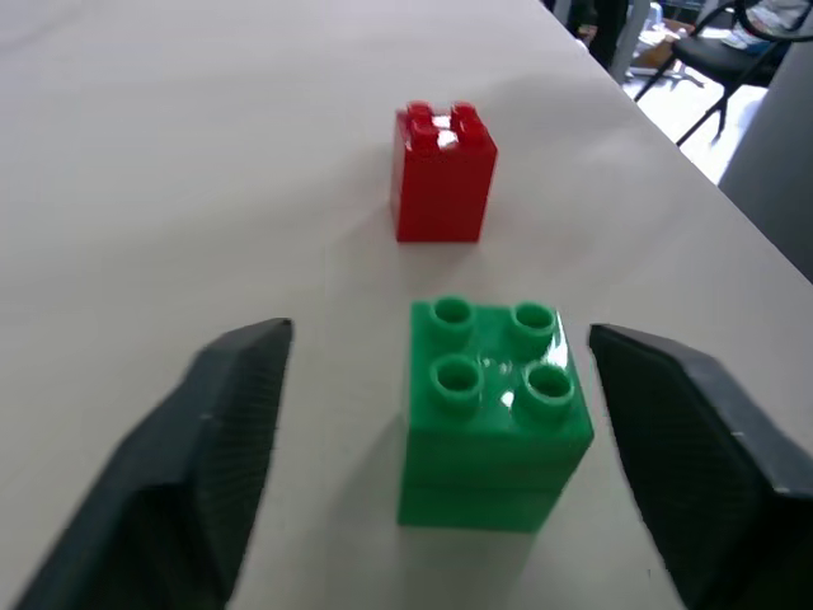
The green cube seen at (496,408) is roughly 3.0 cm across.
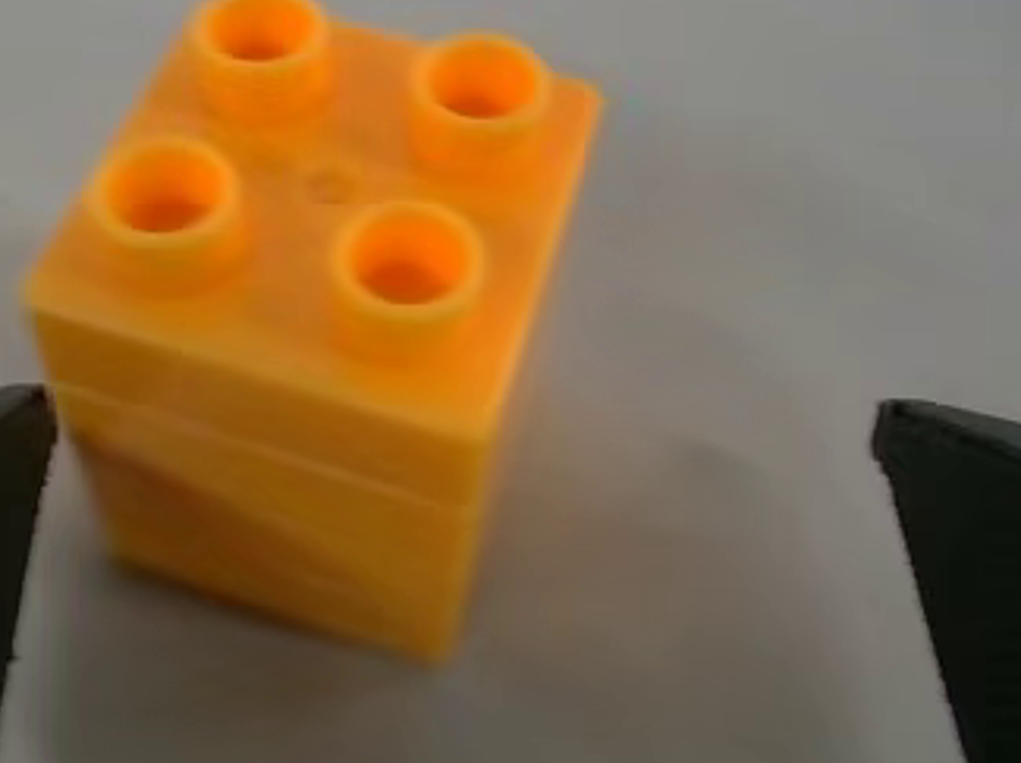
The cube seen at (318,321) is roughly 3.4 cm across.
